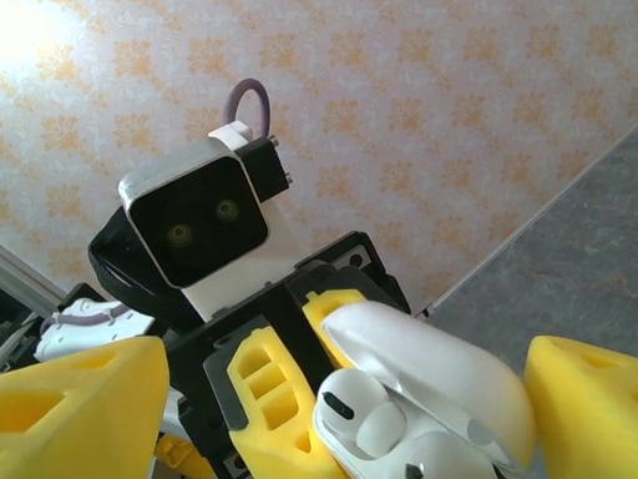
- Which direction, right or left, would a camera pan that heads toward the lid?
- Right.
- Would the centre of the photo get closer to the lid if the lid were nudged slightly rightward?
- No.
